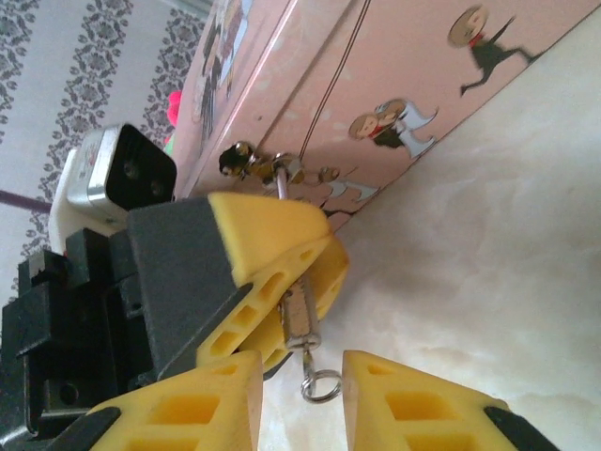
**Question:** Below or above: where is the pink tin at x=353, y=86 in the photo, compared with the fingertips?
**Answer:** Above.

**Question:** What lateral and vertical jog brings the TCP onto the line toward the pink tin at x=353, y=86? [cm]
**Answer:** 1.8 cm to the right and 6.1 cm up.

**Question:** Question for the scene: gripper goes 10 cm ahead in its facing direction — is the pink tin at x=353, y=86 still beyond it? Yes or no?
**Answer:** No.

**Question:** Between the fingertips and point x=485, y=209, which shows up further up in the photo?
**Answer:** Point x=485, y=209.

